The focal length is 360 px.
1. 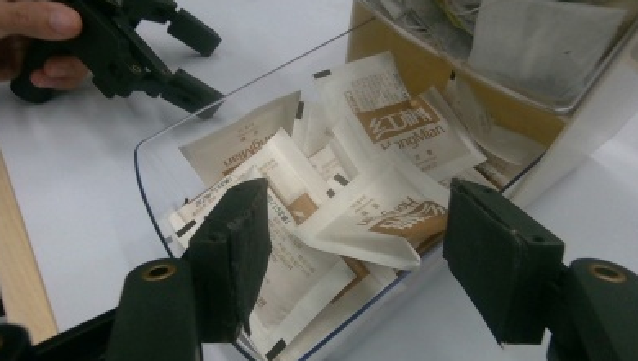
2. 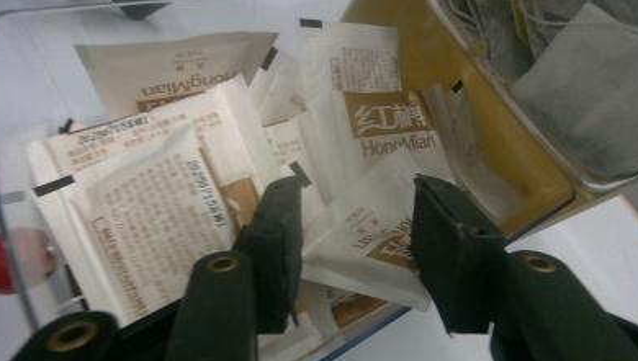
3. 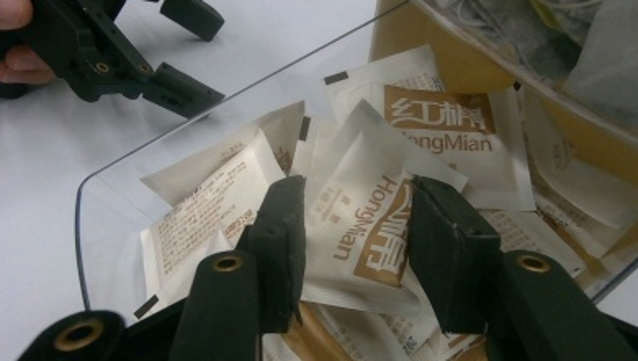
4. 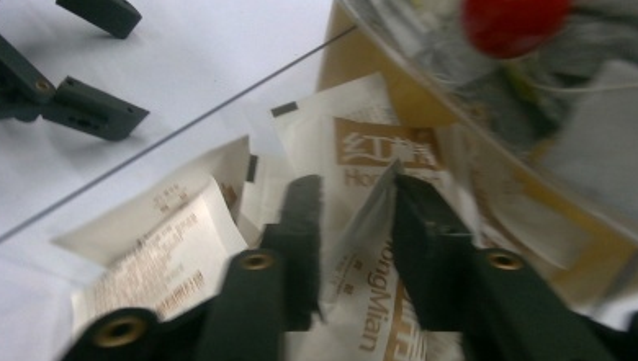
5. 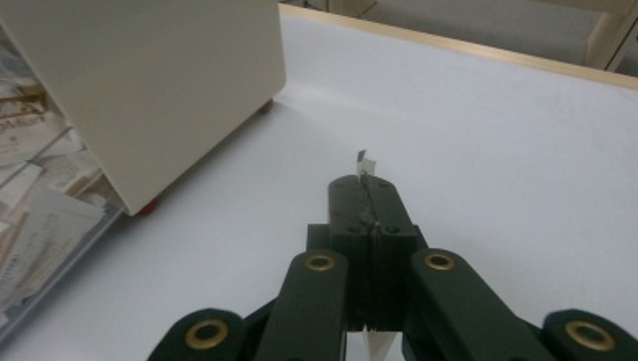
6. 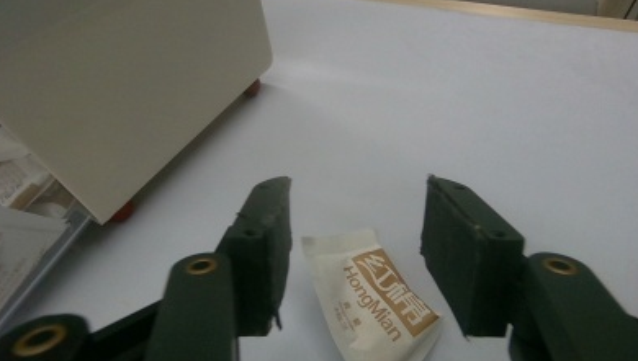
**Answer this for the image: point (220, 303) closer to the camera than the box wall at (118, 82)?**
yes

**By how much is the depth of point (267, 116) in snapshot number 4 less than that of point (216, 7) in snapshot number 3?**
0.173 m

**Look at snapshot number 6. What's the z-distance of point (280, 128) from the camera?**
0.237 m

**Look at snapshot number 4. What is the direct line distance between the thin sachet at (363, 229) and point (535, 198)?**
0.076 m

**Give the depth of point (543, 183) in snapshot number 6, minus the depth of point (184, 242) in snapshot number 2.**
0.095 m

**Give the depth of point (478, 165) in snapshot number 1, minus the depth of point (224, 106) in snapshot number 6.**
-0.047 m

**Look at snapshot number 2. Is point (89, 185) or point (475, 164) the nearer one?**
point (89, 185)

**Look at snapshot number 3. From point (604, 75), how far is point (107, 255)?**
0.196 m

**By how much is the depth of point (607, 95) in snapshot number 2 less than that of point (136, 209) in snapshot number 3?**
0.098 m

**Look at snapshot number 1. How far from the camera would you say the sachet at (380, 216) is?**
0.147 m

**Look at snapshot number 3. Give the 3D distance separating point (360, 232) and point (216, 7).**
0.284 m

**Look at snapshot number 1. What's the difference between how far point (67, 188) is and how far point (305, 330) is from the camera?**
0.082 m

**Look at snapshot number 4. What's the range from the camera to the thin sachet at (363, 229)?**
0.097 m

